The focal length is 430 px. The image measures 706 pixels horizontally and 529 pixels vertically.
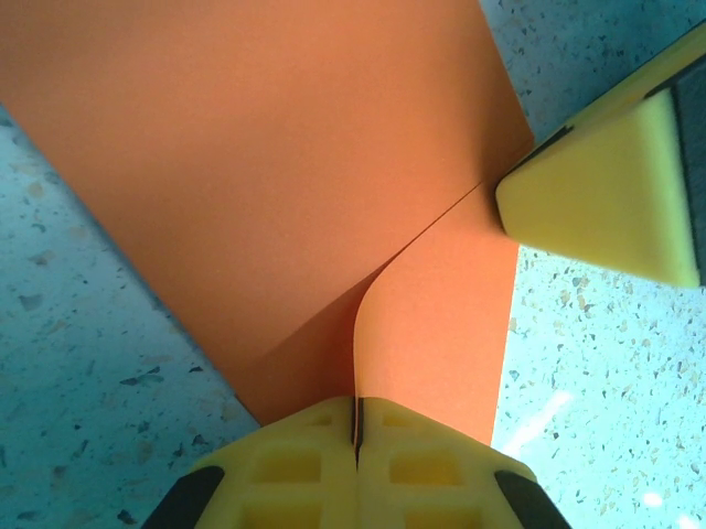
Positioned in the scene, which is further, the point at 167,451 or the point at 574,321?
the point at 574,321

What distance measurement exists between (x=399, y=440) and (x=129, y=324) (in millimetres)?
52

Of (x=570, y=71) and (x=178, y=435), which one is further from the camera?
(x=570, y=71)

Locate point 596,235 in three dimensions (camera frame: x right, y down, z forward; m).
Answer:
(0.047, -0.006, 0.083)

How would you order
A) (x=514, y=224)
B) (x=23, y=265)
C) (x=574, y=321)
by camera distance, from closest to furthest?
(x=23, y=265) → (x=514, y=224) → (x=574, y=321)

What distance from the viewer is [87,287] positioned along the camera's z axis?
7.4cm

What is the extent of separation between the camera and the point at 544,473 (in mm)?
122

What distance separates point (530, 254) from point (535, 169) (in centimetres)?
3.2

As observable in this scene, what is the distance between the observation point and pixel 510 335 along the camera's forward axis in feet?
0.372

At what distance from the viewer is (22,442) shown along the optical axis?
0.235ft

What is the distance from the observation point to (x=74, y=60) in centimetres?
7.1

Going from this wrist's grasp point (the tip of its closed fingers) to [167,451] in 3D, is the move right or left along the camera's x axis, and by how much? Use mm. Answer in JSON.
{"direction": "left", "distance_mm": 37}

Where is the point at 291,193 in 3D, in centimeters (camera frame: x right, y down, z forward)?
(-1.2, -1.4, 8.7)

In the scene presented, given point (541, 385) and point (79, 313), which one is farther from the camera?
point (541, 385)

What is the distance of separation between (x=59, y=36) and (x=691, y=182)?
10.7 cm

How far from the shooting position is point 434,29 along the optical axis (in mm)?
99

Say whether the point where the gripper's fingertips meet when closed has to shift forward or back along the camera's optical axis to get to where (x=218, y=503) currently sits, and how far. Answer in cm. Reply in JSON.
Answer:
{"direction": "back", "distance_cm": 3.8}

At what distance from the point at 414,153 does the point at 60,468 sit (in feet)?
0.303

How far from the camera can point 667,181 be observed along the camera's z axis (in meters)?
0.070

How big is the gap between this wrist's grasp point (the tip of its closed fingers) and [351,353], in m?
0.015

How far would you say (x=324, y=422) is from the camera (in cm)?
7.9

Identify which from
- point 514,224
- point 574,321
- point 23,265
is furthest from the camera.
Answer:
point 574,321

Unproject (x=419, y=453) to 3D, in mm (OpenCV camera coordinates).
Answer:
(11, 31, 69)

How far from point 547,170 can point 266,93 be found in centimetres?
5.9

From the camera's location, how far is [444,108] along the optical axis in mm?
101

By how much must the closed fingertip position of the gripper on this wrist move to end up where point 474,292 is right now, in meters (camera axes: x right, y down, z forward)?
(0.029, -0.027, 0.014)

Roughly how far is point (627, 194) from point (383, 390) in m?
0.063
